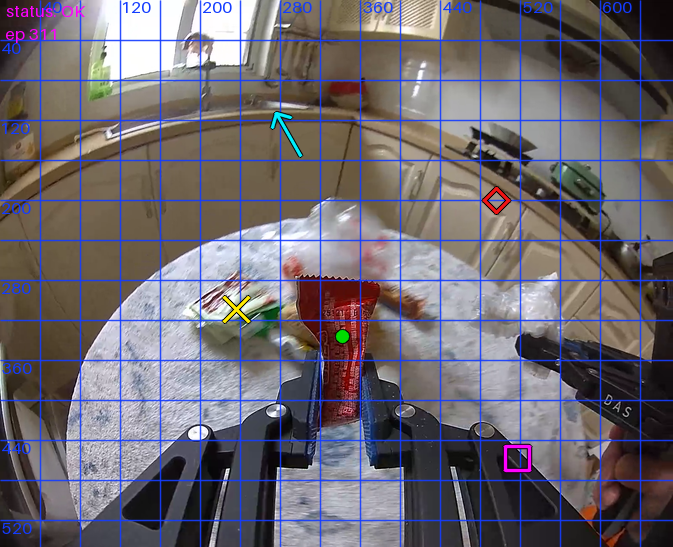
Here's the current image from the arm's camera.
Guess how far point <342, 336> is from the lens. 4.5 inches.
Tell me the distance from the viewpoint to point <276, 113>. 27.8 inches.
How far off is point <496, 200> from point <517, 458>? 38.1 inches.
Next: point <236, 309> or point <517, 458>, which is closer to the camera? Point <517, 458>.
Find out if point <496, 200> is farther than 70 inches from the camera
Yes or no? No.
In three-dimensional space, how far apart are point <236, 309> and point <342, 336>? 6.4 inches.
